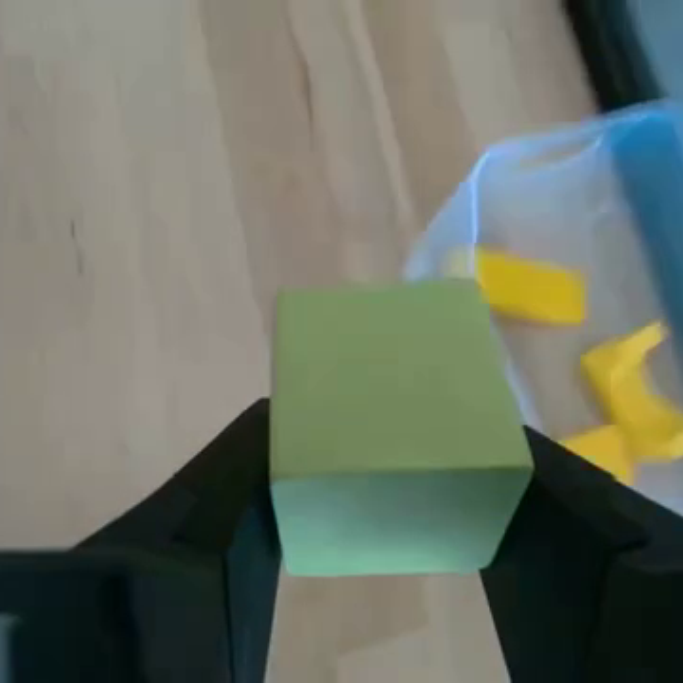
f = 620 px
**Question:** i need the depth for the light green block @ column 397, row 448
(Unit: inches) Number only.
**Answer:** 2.9

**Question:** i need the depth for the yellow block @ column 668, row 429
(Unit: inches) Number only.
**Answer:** 11.6

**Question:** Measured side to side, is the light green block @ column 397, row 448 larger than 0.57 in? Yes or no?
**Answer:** yes

